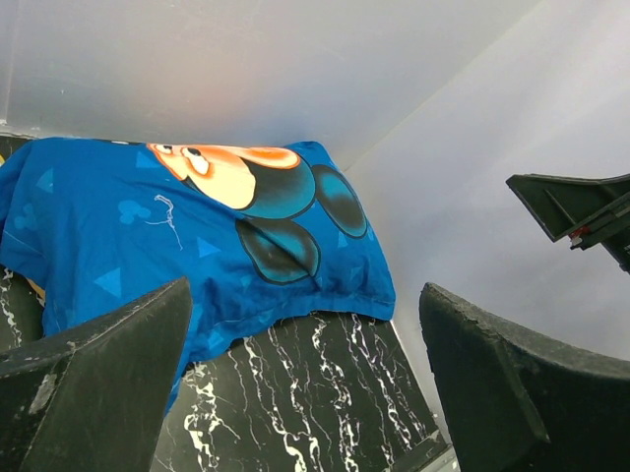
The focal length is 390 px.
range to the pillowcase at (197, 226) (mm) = 511
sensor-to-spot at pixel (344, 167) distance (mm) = 1116
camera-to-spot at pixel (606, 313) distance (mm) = 670
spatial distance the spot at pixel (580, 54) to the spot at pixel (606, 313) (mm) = 477
